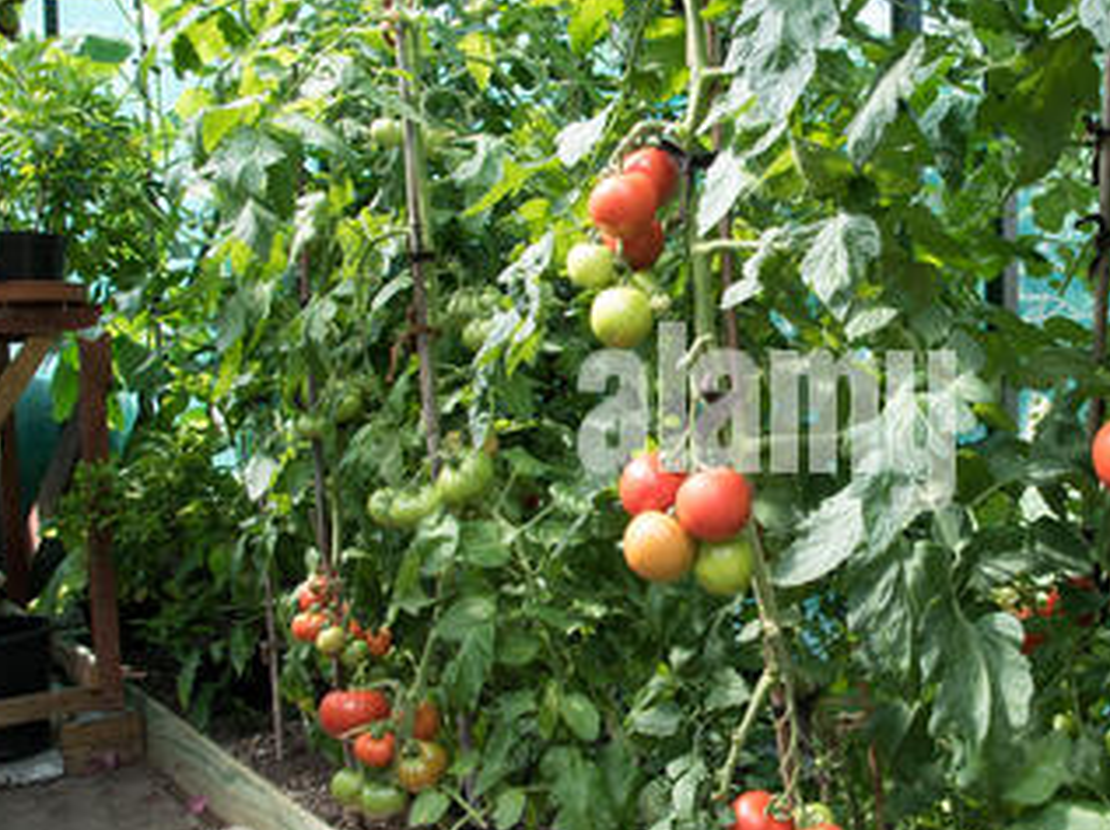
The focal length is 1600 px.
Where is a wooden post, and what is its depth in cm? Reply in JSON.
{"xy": [99, 534], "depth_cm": 285.8}
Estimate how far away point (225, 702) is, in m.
2.929
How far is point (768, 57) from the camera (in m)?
1.075
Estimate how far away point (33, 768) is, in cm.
286.2
